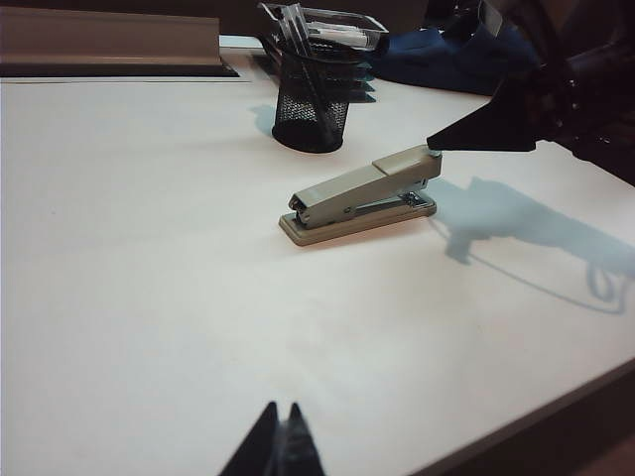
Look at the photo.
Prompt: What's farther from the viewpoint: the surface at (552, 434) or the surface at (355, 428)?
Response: The surface at (552, 434)

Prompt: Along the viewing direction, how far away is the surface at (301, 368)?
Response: 0.267 metres

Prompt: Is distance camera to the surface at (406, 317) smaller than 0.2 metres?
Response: No

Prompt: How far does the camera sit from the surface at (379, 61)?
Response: 0.741 metres

